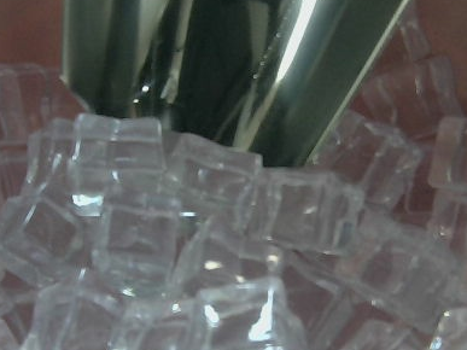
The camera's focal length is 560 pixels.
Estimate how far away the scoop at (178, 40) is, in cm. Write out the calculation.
Real size: about 8.9 cm
Edges: (63, 40), (384, 40)
Size in pixels = 384 - 63 = 321 px
Depth = focal length * real size / size in pixels = 560 * 8.9 / 321 = 15.5 cm
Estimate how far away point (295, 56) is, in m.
0.147
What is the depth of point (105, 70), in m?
0.161
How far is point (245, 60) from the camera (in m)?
0.155
